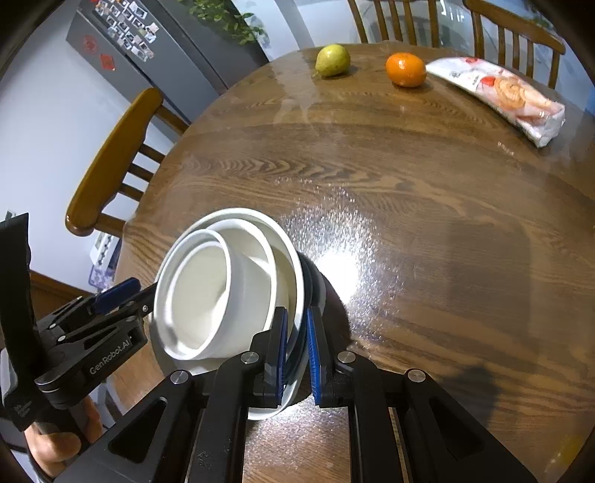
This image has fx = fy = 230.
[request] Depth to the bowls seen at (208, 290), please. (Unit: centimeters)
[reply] 16.9 cm.
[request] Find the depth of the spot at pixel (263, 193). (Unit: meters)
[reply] 0.255 m.
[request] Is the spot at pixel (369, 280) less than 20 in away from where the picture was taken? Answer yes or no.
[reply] Yes.
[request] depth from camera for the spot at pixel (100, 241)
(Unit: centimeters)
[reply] 116.7 cm.
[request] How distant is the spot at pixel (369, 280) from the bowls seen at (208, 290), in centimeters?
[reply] 12.8 cm.
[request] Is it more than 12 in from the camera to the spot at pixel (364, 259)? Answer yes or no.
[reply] No.
